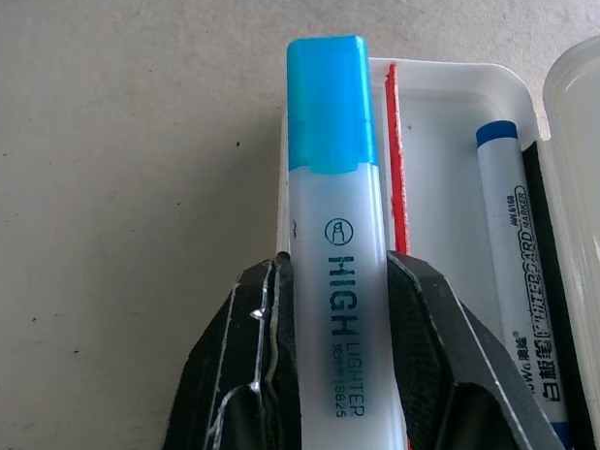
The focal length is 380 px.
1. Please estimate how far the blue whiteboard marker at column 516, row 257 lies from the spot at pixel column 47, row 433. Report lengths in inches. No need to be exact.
Around 6 inches.
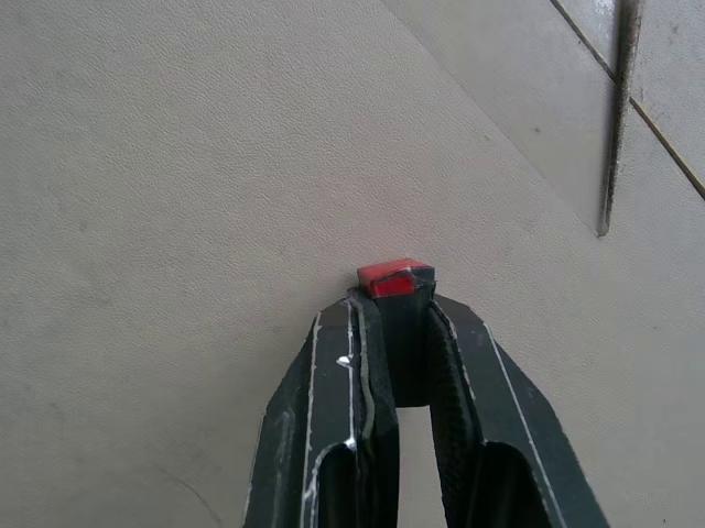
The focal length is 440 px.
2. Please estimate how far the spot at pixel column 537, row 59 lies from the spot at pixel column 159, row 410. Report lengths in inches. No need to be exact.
Around 5 inches.
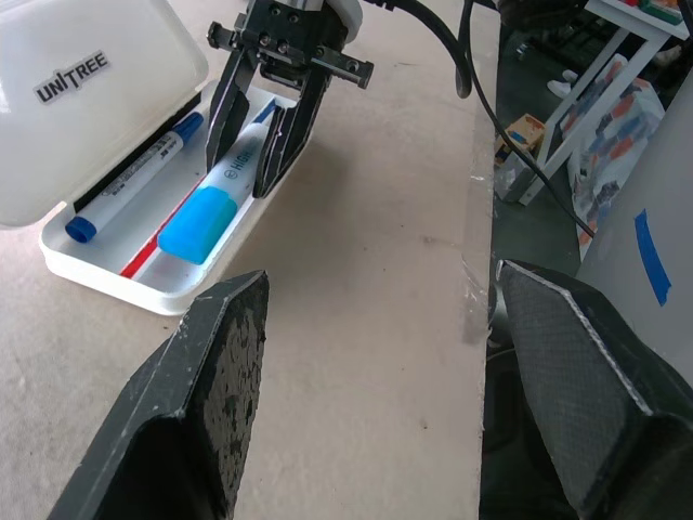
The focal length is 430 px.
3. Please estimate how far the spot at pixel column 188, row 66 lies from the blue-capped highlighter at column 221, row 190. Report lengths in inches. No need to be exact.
Around 5 inches.
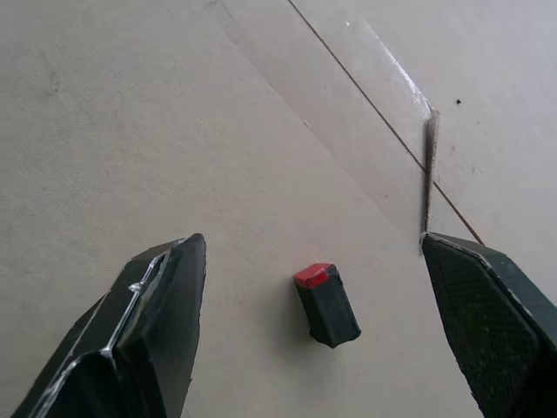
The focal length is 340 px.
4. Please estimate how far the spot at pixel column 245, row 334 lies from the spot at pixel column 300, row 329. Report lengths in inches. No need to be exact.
Around 1 inch.
